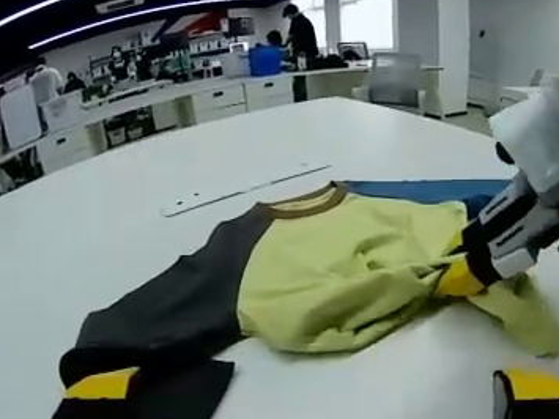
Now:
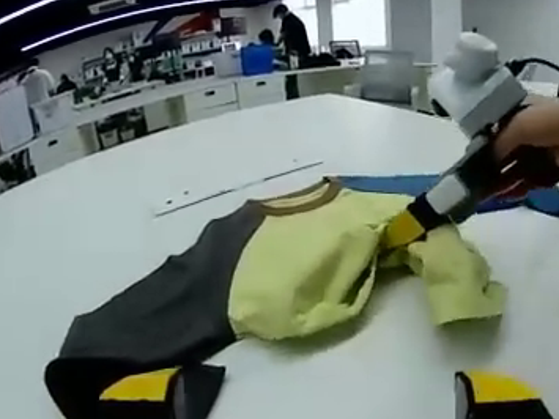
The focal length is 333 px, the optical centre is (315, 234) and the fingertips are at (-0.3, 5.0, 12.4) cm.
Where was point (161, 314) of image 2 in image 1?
[173, 312]
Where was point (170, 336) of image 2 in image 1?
[183, 333]
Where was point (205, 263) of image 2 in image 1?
[216, 264]
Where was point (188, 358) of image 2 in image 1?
[199, 353]
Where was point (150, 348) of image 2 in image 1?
[164, 344]
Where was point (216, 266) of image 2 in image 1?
[226, 267]
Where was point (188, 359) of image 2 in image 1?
[198, 355]
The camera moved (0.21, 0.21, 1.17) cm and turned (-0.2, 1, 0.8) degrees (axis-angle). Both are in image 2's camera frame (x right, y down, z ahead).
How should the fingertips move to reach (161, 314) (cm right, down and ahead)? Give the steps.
Match in image 1: (173, 312)
Lens distortion: too large to triangulate
Estimated depth ≈ 26.9 cm
Right of the camera ≈ -13.7 cm
Down from the camera ≈ 7.1 cm
Offset = (right, down, depth) − fingertips = (-13.7, 7.1, 26.9) − (-0.3, 5.0, 12.4) = (-13.4, 2.1, 14.5) cm
Between the fingers? no
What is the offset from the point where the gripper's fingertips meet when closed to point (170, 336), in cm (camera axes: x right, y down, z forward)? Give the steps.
Match in image 1: (183, 333)
Lens distortion: too large to triangulate
Estimated depth ≈ 24.6 cm
Right of the camera ≈ -11.8 cm
Down from the camera ≈ 8.4 cm
Offset = (right, down, depth) − fingertips = (-11.8, 8.4, 24.6) − (-0.3, 5.0, 12.4) = (-11.5, 3.4, 12.2) cm
Between the fingers? no
